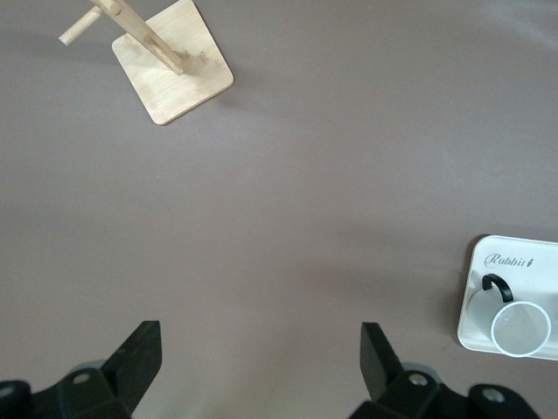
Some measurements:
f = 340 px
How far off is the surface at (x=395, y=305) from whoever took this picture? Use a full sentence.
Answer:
The distance between the lens and the surface at (x=395, y=305) is 0.628m.
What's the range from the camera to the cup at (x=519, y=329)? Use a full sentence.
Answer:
The cup at (x=519, y=329) has a depth from the camera of 0.571m.
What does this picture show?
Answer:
A view down onto a grey-brown surface with a light wooden peg stand at the top left, a white mug with a black handle on a white tray at the right, and two black gripper fingers at the bottom.
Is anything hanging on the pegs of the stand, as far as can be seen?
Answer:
No, the pegs that can be seen are empty.
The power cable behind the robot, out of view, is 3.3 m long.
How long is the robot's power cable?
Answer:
3.3 m
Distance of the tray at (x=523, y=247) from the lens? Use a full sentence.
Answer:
The distance between the camera and the tray at (x=523, y=247) comes out to 0.608m.
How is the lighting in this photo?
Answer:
The light is soft and fairly even, with only faint shadows and a mild sheen on the surface.
